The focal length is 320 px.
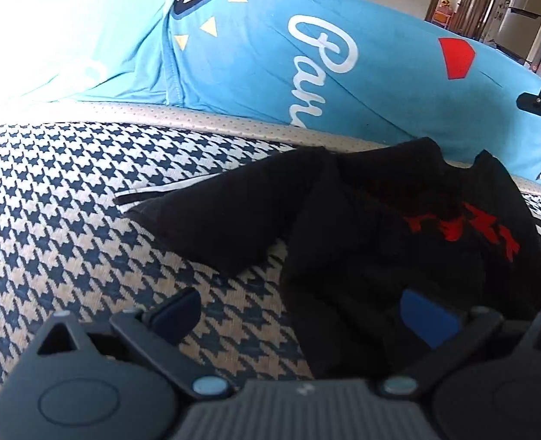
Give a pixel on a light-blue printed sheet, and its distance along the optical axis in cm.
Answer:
(254, 60), 31.9 cm

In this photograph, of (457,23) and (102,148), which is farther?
(457,23)

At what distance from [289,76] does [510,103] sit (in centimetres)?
31.1

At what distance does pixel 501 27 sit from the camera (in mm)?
1716

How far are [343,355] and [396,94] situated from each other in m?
0.297

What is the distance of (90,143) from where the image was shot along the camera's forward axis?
290mm

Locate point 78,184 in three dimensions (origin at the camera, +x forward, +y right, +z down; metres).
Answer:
(0.251, -0.173, -0.030)

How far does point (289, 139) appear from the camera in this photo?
33.5 centimetres

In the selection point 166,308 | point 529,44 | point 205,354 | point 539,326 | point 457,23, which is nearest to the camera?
point 539,326

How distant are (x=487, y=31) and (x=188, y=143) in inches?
118.73

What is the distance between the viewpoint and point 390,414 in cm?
4.8

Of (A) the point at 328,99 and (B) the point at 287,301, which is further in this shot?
(A) the point at 328,99

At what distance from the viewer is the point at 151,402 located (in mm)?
53

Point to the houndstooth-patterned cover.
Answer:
(60, 219)

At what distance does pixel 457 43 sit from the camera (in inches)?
12.25

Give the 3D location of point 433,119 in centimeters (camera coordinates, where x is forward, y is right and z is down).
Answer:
(34.8, 20.0, -12.5)

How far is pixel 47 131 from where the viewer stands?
0.299m

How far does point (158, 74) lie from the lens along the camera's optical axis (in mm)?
323

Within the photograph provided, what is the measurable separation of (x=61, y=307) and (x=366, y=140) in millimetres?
351
